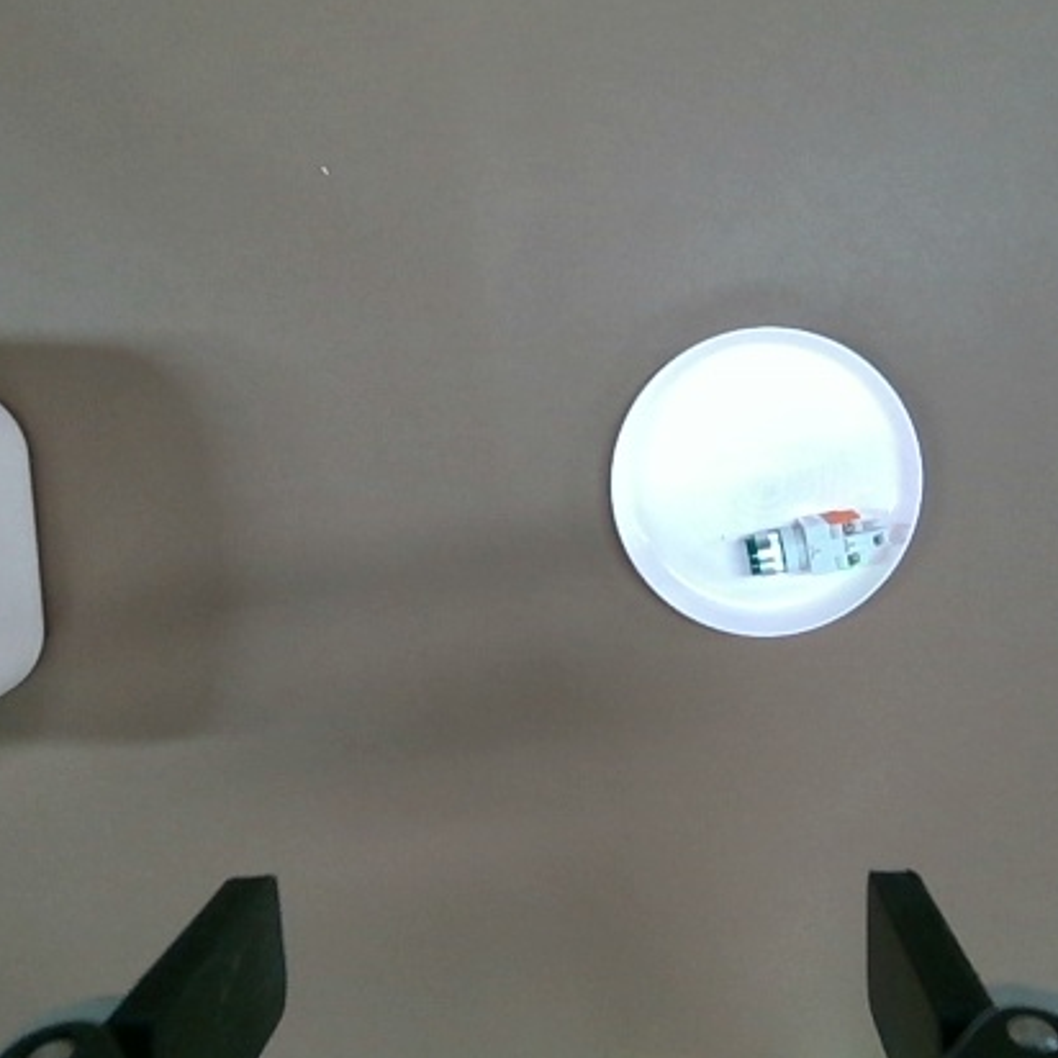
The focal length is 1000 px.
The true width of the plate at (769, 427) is 19 centimeters.
